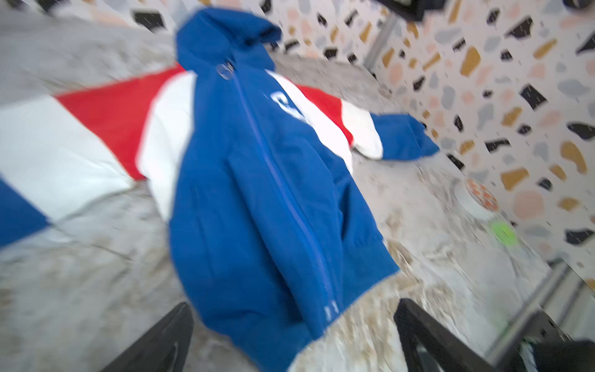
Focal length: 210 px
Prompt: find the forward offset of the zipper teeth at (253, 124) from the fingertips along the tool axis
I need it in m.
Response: Along where the gripper points, the separation between its tips and the zipper teeth at (253, 124) is 0.252 meters.

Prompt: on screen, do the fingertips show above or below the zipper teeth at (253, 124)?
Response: In the image, the fingertips are below the zipper teeth at (253, 124).

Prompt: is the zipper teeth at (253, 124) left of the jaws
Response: Yes

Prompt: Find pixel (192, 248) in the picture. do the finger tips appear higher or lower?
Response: In the picture, the finger tips appear lower than pixel (192, 248).

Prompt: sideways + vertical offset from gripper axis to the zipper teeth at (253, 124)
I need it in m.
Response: Aligning the claw with the zipper teeth at (253, 124) in the gripper's own frame takes 0.055 meters left and 0.038 meters up.

